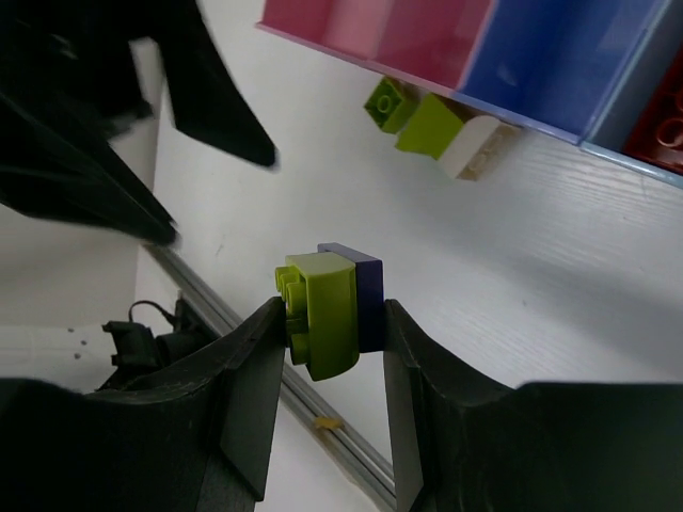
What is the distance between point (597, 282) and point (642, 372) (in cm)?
5.6

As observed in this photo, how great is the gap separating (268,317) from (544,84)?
23.9 cm

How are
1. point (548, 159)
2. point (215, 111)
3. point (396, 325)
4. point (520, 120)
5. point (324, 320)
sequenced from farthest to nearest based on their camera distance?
point (548, 159) → point (215, 111) → point (520, 120) → point (324, 320) → point (396, 325)

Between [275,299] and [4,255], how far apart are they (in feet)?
2.448

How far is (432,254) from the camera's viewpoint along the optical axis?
0.333 m

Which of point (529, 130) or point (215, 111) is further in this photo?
point (529, 130)

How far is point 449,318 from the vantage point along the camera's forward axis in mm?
326

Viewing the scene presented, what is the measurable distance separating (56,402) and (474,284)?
0.296 m

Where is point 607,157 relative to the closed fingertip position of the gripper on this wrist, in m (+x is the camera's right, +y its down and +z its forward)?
(0.116, -0.060, 0.028)

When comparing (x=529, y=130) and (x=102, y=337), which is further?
(x=102, y=337)

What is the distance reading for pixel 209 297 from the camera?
619 millimetres

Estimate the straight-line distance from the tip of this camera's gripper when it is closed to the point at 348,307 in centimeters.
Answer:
1.3

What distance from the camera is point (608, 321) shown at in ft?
0.808

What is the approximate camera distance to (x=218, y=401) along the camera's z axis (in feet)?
0.231

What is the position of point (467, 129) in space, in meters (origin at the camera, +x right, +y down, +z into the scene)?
(0.076, -0.080, 0.271)

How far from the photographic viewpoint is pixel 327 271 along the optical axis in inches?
5.33

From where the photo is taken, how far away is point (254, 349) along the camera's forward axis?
9.5 cm

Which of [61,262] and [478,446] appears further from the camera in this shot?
[61,262]

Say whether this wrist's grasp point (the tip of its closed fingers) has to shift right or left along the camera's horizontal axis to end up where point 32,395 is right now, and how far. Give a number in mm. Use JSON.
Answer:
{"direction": "left", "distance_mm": 21}

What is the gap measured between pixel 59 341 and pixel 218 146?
36.3 centimetres

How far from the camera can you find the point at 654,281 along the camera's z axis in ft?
0.751

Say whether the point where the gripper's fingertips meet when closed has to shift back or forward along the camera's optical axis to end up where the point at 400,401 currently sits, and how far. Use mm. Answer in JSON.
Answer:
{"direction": "back", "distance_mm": 62}

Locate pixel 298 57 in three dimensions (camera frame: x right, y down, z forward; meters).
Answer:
(-0.055, -0.206, 0.438)

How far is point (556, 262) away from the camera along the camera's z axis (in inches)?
10.46

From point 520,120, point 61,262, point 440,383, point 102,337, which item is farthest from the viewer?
point 61,262

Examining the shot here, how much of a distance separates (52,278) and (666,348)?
0.853 metres

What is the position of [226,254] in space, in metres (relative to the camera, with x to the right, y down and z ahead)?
(-0.171, 0.002, 0.576)
